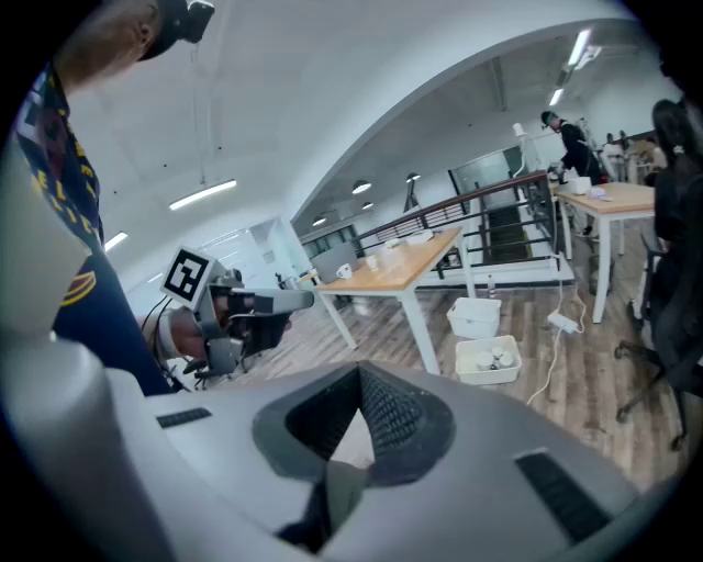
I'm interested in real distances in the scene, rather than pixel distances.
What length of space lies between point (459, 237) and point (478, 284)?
725 mm

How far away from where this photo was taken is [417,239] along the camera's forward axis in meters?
1.265

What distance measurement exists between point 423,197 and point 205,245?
25.370 ft

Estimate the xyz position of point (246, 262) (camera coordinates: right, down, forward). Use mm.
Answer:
(-2600, -360, 3402)

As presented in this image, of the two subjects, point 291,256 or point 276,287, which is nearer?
point 276,287

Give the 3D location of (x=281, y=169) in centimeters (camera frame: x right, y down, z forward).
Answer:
(-176.8, -250.6, 320.0)

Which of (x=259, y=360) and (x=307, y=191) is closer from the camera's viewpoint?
(x=259, y=360)

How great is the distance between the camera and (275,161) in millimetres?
3102

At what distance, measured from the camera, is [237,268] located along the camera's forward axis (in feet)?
10.725

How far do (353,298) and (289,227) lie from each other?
2.574 meters

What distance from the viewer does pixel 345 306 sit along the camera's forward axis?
9.163ft

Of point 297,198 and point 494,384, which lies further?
point 297,198

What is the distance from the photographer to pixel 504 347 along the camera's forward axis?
0.767m

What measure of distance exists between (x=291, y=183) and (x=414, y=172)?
194.26 inches

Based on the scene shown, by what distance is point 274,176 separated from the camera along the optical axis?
3492mm

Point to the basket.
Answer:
(473,372)

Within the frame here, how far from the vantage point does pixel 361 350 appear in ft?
5.079

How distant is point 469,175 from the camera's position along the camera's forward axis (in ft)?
16.424
